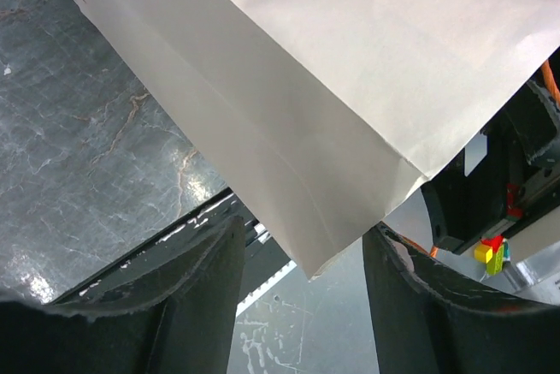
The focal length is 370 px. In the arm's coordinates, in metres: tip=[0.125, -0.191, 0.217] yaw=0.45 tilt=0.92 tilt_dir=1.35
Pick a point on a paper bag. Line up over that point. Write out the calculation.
Paper bag: pixel (329, 75)
Going straight down, the gripper lands at: (302, 222)
Offset right in the picture ≈ -0.013 m (as if seen from straight overhead; perspective puts the point's pixel right of the landing spot)
Offset up in the picture ≈ 0.056 m
Picture right, in the arm's axes = (cos(yaw), sin(yaw)) = (cos(0.45), sin(0.45)) = (0.900, 0.435)
Picture up, in the arm's axes = (-sin(yaw), cos(yaw)) = (-0.435, 0.900)
Move = offset right × picture right + offset up × picture up = -0.013 × (0.900, 0.435) + 0.056 × (-0.435, 0.900) = (-0.036, 0.045) m
Goal = tip + move = (0.125, -0.191) + (-0.036, 0.045) = (0.089, -0.146) m
Distance to move = √((-0.036)² + 0.045²) = 0.058 m
Lined up before moving (within 0.02 m)? 0.058 ≥ 0.02, so no
